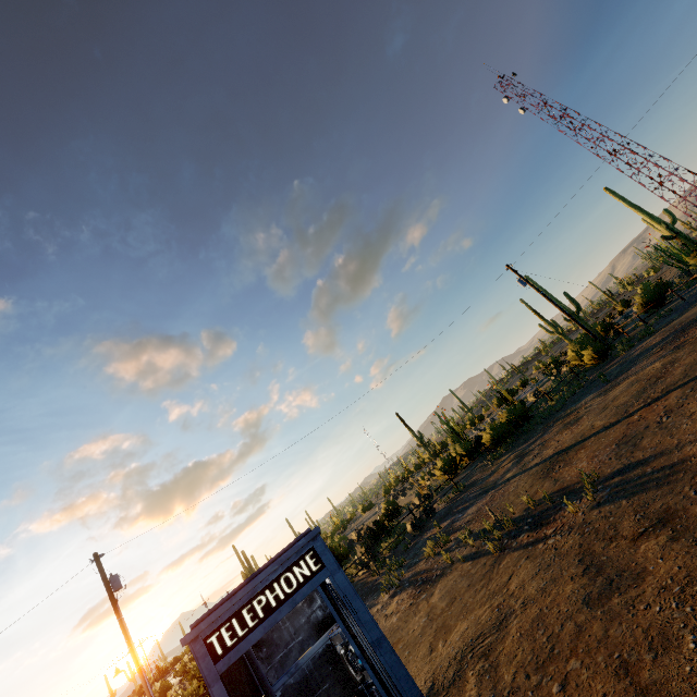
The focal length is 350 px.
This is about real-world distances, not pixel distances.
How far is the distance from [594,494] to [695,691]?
15.0 feet

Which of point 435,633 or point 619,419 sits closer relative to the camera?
point 435,633

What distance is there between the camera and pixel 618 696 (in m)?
3.12

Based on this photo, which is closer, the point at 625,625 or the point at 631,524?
the point at 625,625

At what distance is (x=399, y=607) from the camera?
937 cm

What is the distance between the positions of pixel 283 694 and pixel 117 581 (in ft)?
62.3

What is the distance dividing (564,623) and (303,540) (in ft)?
13.6

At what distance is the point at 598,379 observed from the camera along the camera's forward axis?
17.5 metres

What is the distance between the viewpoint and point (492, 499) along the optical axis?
1203cm

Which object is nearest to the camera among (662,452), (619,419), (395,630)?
(662,452)

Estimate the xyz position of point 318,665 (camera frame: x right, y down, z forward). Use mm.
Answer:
(-246, 2610, 2865)

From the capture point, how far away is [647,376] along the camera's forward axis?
11.5 metres

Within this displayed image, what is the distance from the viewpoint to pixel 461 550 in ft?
32.1

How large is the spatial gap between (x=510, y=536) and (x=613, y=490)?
274cm

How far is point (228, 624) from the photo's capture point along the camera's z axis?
2.20 meters

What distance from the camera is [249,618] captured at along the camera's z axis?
2.22m

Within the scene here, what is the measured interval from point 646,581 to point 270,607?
176 inches

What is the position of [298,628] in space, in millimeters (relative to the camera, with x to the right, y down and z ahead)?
(-423, 2392, 2973)

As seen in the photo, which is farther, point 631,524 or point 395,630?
point 395,630

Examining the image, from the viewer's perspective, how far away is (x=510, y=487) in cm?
1170

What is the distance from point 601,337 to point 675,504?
104 feet

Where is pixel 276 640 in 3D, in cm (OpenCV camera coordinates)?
(-61, 245, 292)

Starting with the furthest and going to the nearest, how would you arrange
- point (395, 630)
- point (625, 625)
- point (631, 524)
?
point (395, 630) → point (631, 524) → point (625, 625)
